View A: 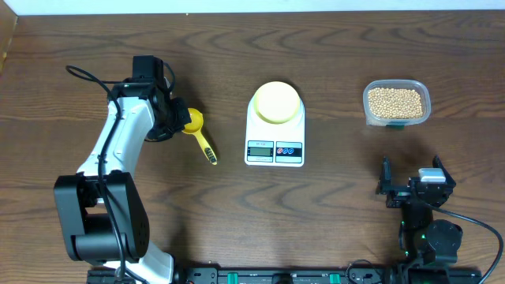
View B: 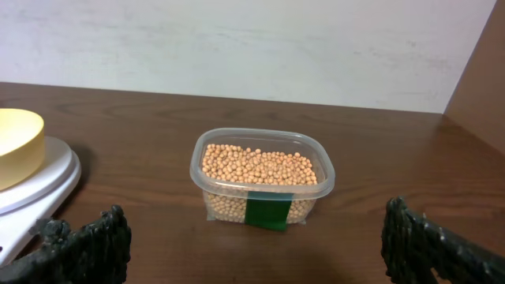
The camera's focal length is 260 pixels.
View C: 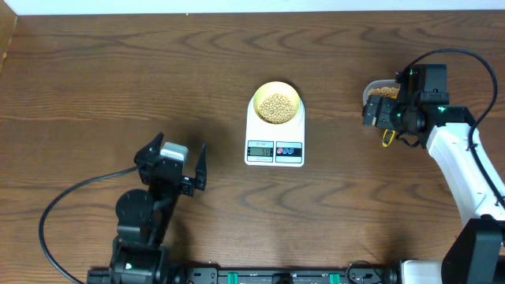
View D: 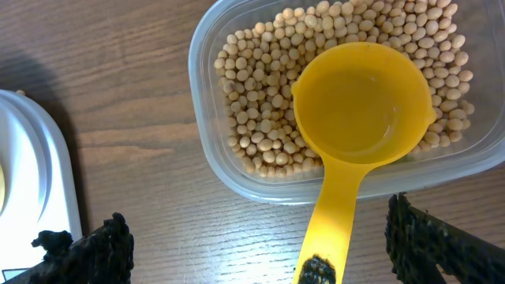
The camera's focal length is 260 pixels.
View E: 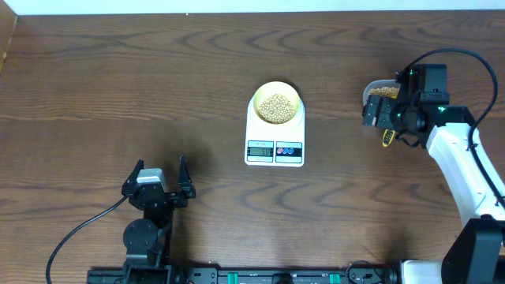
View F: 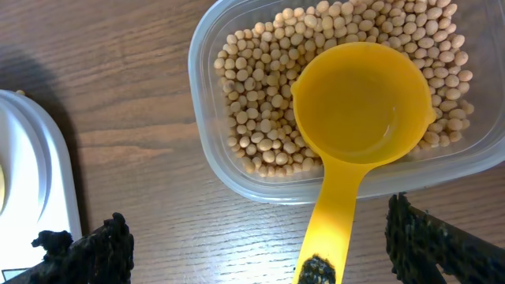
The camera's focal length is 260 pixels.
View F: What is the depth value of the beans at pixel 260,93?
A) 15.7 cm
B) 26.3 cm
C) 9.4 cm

A)

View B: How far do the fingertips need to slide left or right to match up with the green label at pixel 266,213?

1.8 cm to the right

